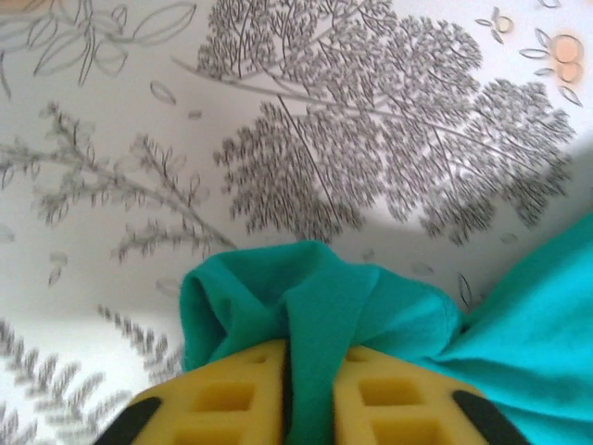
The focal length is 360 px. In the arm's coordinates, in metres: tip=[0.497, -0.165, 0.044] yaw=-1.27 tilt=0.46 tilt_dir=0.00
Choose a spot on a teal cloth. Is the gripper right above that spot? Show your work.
Teal cloth: pixel (315, 287)
Spot straight below the gripper: (306, 355)
Offset right in the picture ~ 0.002 m
Offset up in the picture ~ 0.018 m
Picture right, in the arm's axes = (cos(yaw), sin(yaw)) = (cos(-1.27), sin(-1.27)) = (0.296, -0.955)
Picture up, in the arm's axes = (-sin(yaw), cos(yaw)) = (0.955, 0.296)
Move = offset right * picture right + offset up * picture up = 0.002 * (0.296, -0.955) + 0.018 * (0.955, 0.296) = (0.018, 0.003) m
New position = tip + move = (0.497, -0.165) + (0.018, 0.003) = (0.515, -0.162) m
Length of the move = sqrt(0.018**2 + 0.003**2) = 0.018 m
Lined up (within 0.02 m)? 0.018 < 0.02, so yes
